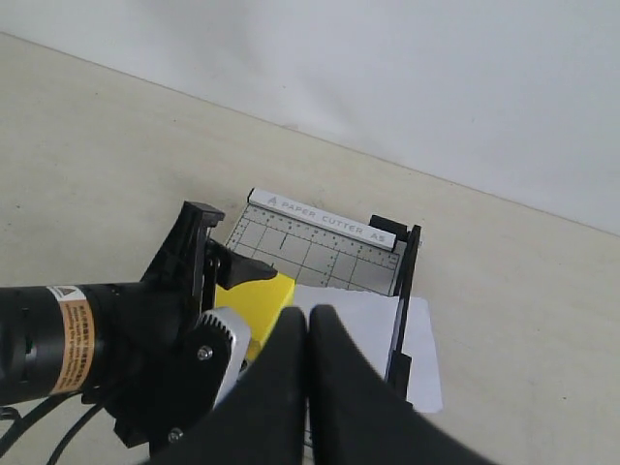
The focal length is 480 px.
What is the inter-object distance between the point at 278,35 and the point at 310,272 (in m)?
0.267

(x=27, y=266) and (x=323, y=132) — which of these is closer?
(x=27, y=266)

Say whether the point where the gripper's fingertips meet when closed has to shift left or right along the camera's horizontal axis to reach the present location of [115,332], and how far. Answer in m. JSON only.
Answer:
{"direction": "left", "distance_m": 0.100}

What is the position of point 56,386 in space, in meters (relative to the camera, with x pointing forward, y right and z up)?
(0.240, -0.123, -0.089)

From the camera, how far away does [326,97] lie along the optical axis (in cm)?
58.1

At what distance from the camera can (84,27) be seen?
2.148ft

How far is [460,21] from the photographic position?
0.445 meters

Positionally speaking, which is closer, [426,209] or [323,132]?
[426,209]

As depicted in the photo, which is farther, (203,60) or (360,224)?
(203,60)

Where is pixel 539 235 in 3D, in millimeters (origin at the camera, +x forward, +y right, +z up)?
(565, 274, -35)

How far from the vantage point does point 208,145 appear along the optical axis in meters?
0.619

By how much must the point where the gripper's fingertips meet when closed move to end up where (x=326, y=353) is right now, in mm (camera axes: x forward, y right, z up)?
(-29, 4, 6)

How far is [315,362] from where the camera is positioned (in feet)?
0.302

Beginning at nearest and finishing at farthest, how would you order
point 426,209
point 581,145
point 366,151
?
point 581,145 < point 426,209 < point 366,151

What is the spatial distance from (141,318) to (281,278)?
0.511 ft

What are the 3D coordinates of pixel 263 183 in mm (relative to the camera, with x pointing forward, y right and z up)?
(588, -51, 27)

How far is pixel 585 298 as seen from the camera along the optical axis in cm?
51.9

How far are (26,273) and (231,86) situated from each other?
32.4cm

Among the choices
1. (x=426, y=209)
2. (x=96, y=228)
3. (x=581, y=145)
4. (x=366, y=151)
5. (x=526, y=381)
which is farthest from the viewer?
(x=366, y=151)

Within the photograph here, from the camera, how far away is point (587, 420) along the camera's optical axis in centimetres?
44.5

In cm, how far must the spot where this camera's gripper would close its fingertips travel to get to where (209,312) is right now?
13.7

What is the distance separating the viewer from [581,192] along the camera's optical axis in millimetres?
543

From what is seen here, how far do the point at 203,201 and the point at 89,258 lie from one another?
0.136m

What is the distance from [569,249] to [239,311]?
0.396m

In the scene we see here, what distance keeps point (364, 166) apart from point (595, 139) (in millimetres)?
251

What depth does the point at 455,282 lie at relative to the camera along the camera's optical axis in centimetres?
52.3

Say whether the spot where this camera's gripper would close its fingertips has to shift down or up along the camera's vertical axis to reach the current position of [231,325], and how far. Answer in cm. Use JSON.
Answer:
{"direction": "down", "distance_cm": 2.6}
